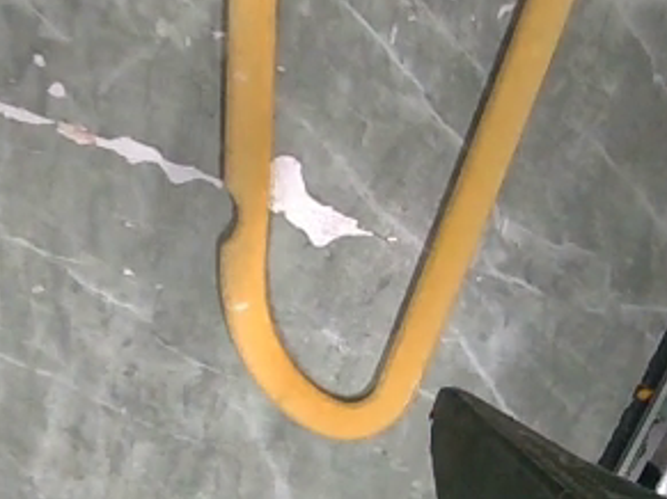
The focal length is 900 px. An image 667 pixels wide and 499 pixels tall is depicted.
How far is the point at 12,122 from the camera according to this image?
22.8cm

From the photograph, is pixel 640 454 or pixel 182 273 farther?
pixel 640 454

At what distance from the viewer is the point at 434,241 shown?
0.263 m

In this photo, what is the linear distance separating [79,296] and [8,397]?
3.7 cm

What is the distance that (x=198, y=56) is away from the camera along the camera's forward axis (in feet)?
0.772

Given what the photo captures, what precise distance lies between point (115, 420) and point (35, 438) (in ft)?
0.079

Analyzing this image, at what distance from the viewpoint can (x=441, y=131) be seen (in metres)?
0.255

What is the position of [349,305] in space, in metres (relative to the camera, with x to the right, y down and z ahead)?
(0.004, 0.016, 0.262)

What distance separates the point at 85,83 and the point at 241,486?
0.417 ft

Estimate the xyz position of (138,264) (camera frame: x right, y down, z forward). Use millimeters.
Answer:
(-54, 4, 245)

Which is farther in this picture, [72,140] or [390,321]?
[390,321]

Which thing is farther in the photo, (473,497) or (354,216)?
(354,216)

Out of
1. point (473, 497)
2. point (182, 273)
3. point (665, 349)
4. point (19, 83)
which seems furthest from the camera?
point (665, 349)

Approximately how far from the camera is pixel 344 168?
252mm

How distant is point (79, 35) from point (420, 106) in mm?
93

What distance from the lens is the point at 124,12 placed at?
8.99 inches

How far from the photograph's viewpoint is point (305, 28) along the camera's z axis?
0.240 meters

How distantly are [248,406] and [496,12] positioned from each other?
0.425 ft

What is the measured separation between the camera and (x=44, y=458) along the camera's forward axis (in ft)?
0.828

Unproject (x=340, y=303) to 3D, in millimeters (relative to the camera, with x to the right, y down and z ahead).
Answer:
(1, 16, 261)

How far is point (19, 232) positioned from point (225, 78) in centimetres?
6.9

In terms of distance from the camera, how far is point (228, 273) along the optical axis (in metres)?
0.250

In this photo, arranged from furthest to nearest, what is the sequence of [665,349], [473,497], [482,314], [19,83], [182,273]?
[665,349], [482,314], [182,273], [19,83], [473,497]
